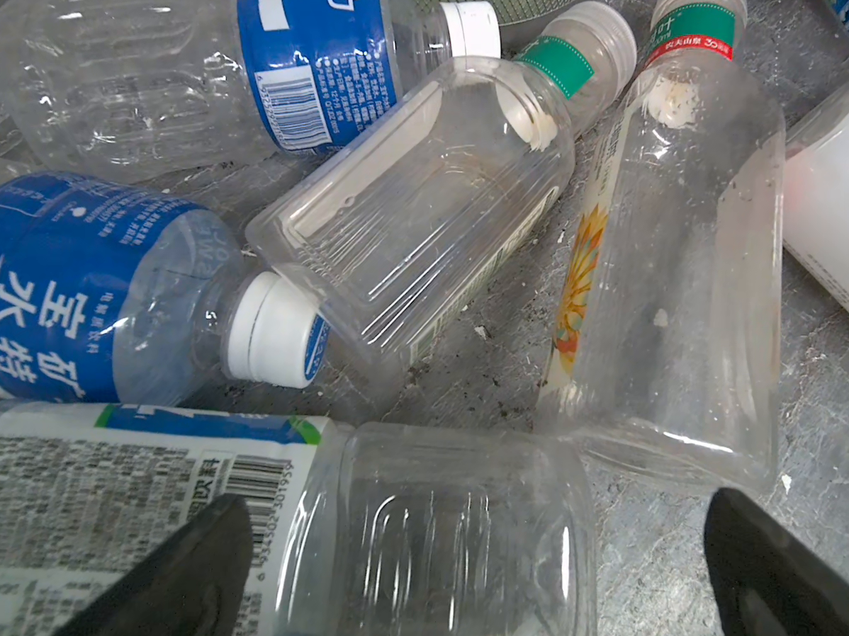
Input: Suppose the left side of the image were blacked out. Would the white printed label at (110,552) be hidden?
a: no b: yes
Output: b
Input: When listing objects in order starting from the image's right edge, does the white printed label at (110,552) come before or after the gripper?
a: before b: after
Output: b
